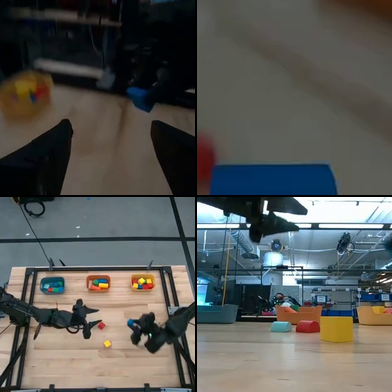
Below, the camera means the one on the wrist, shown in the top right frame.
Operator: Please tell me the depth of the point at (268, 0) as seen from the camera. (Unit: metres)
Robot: Its depth is about 0.435 metres.
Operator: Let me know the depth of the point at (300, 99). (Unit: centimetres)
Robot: I'd estimate 33.8 centimetres.
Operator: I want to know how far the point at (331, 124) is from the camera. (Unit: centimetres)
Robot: The camera is 31.9 centimetres from the point at (331, 124).
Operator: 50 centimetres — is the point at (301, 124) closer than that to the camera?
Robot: Yes.
